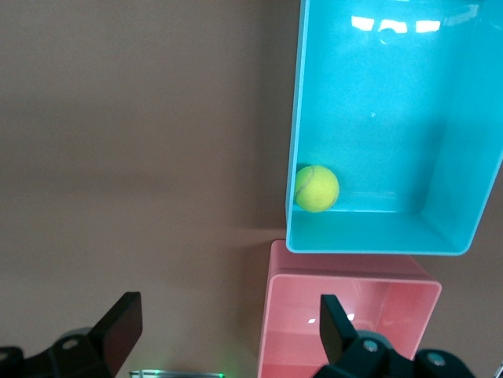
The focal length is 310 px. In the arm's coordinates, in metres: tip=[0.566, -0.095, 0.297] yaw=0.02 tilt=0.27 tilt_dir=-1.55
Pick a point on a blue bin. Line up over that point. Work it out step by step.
Blue bin: pixel (398, 98)
Where the gripper would land: (243, 155)
Gap right in the image ≈ 0.213 m
Gap up in the image ≈ 0.076 m
Image right, in the arm's axes = (cos(yaw), sin(yaw)) = (cos(0.02), sin(0.02)) = (1.000, 0.020)
Image up, in the arm's axes = (-sin(yaw), cos(yaw)) = (-0.020, 1.000)
Move = gap right × image right + gap up × image up = 0.213 × (1.000, 0.020) + 0.076 × (-0.020, 1.000) = (0.211, 0.080) m
Target = tip + move = (0.566, -0.095) + (0.211, 0.080) = (0.777, -0.015) m
Length of the move = √(0.211² + 0.080²) = 0.226 m
Lined up before the move (within 0.02 m)? 0.226 ≥ 0.02, so no
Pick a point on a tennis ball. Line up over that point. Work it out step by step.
Tennis ball: pixel (317, 185)
Where the gripper would land: (243, 155)
Gap right in the image ≈ 0.098 m
Gap up in the image ≈ -0.029 m
Image right, in the arm's axes = (cos(yaw), sin(yaw)) = (cos(0.02), sin(0.02)) = (1.000, 0.020)
Image up, in the arm's axes = (-sin(yaw), cos(yaw)) = (-0.020, 1.000)
Move = gap right × image right + gap up × image up = 0.098 × (1.000, 0.020) + (-0.029) × (-0.020, 1.000) = (0.099, -0.027) m
Target = tip + move = (0.566, -0.095) + (0.099, -0.027) = (0.665, -0.122) m
Length of the move = √(0.099² + (-0.027)²) = 0.103 m
Lined up before the move (within 0.02 m)? 0.103 ≥ 0.02, so no
